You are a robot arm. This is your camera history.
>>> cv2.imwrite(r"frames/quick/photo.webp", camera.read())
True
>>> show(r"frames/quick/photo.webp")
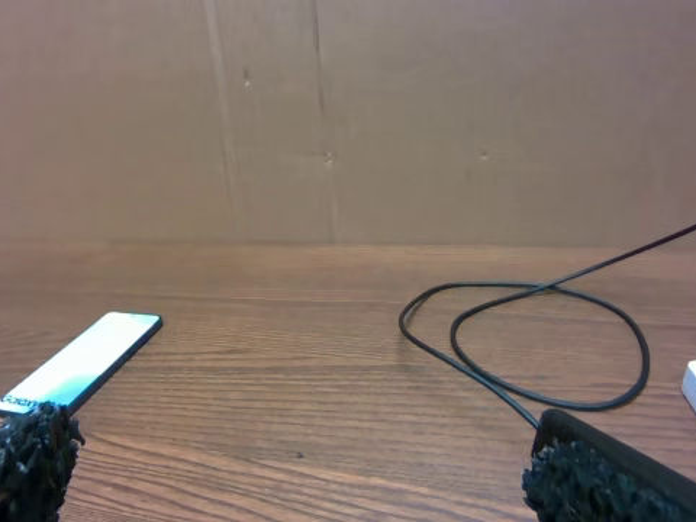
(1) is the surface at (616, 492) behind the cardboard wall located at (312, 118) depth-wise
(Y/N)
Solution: N.
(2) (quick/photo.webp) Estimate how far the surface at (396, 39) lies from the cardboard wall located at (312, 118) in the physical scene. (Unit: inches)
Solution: 5.3 in.
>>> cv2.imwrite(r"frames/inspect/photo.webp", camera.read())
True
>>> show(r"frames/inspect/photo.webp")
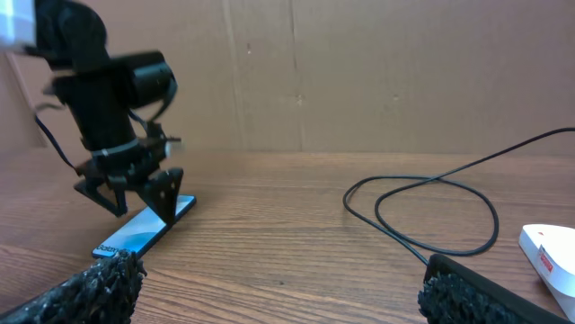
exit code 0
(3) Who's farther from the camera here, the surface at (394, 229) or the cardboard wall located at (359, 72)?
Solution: The cardboard wall located at (359, 72).
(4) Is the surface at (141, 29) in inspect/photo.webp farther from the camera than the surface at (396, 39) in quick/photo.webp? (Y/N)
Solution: Y.
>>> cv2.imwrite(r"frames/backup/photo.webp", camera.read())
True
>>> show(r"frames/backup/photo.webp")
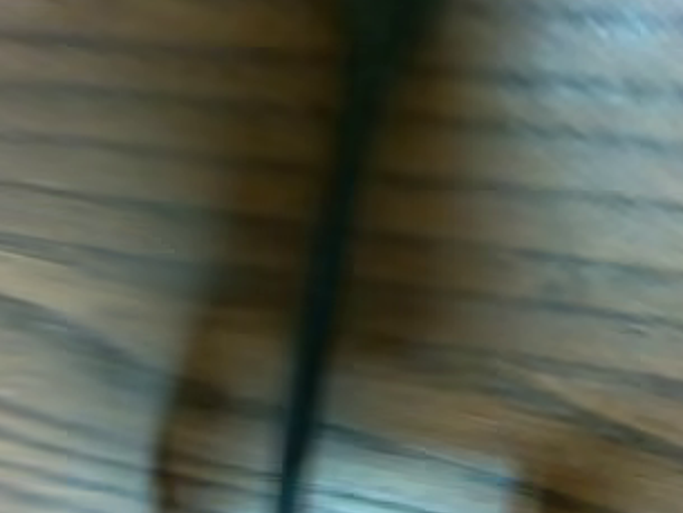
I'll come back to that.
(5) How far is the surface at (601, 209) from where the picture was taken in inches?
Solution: 3.5 in.
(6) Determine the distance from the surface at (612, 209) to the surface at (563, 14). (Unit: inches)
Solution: 0.9 in.
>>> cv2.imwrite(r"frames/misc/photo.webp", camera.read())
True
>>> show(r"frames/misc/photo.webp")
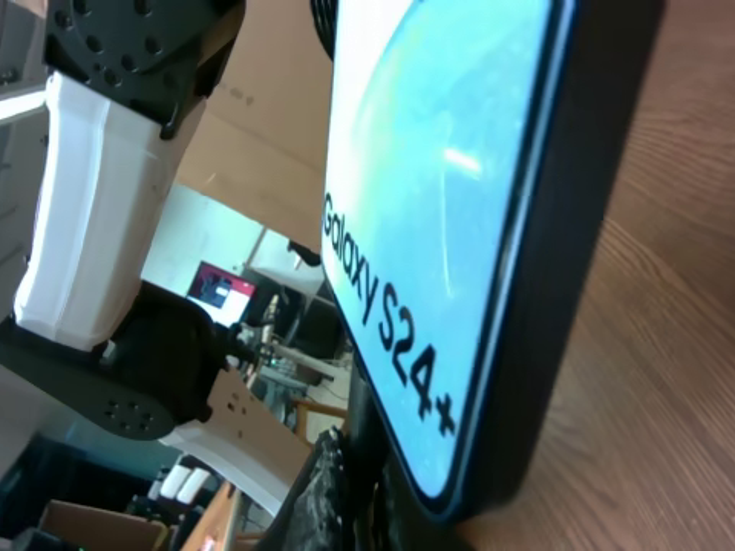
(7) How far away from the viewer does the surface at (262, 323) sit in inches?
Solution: 113.7 in.
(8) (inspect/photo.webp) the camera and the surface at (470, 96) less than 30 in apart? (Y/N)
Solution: Y.
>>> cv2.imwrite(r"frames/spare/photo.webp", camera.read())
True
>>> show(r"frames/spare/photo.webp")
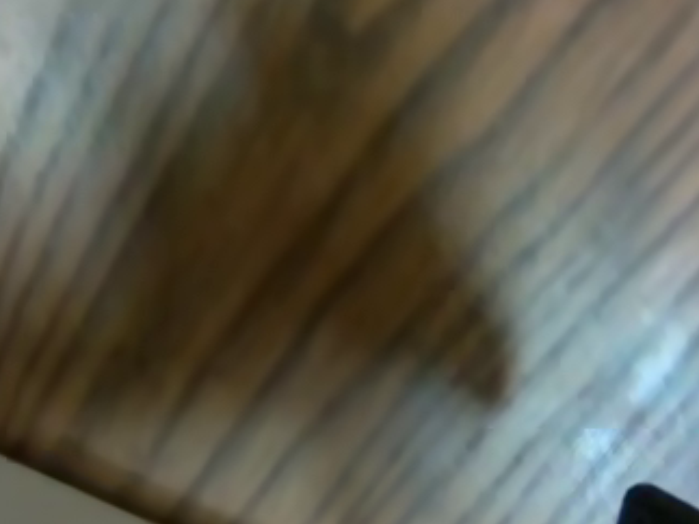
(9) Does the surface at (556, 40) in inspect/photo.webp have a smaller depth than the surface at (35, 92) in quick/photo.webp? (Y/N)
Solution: Y.
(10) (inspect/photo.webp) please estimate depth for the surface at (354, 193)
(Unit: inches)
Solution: 18.7 in.
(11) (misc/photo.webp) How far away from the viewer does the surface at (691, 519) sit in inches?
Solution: 12.8 in.
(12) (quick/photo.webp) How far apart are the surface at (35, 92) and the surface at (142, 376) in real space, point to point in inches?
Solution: 20.4 in.
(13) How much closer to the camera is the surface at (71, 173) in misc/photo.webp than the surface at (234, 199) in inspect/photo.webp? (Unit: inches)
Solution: 10.1 in.
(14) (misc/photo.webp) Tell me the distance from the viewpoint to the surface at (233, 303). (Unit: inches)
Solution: 117.5 in.
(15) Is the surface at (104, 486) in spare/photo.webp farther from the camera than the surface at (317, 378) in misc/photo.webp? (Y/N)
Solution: N.
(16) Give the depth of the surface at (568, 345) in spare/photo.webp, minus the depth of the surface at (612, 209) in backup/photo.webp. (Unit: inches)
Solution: 1.2 in.
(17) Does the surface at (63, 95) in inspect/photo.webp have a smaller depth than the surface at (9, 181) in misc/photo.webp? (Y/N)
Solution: Y.
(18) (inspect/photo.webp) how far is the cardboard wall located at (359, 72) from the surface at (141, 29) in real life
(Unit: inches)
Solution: 19.5 in.
